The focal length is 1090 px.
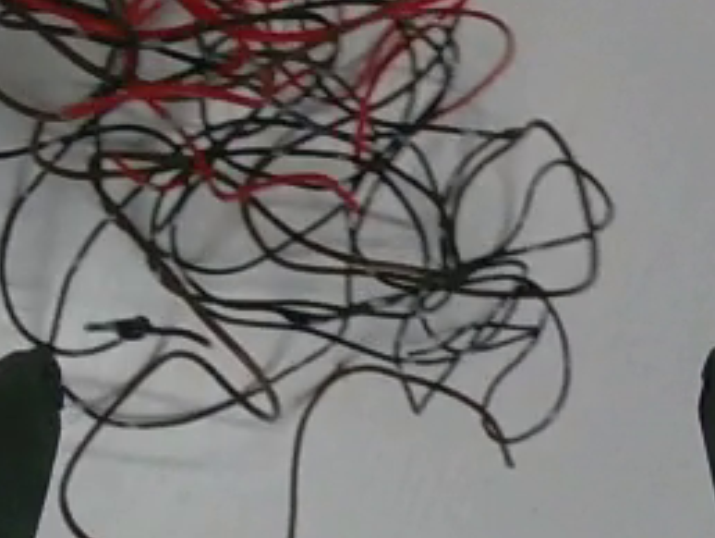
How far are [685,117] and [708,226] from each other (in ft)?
0.12

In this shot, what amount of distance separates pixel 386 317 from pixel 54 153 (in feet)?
0.30

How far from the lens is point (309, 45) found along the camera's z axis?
235mm

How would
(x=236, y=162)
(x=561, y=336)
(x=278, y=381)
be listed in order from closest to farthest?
(x=236, y=162) → (x=278, y=381) → (x=561, y=336)

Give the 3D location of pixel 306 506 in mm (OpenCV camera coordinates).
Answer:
(-13, 62, 288)

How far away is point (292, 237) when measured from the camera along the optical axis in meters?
0.26

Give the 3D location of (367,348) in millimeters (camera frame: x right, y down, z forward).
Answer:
(3, 20, 276)

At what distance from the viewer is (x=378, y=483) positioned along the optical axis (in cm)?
29.5

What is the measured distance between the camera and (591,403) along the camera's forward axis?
31.6 cm

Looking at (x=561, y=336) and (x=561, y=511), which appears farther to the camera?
(x=561, y=511)

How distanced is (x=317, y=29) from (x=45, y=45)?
57mm

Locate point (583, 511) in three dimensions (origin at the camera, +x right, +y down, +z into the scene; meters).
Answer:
(0.069, 0.074, 0.333)

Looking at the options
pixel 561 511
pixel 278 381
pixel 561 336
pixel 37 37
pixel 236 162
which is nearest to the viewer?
pixel 37 37

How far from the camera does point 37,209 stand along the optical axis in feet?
0.75

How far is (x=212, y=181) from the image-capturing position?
240mm

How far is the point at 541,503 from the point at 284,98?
15.4 cm

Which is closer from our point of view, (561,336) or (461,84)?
(461,84)

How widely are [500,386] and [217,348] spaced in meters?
0.08

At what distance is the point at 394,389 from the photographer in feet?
0.93

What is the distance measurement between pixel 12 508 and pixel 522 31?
0.575ft

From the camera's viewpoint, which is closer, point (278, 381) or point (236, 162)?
point (236, 162)

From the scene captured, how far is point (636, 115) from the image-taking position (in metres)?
0.28

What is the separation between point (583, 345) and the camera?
0.31 m
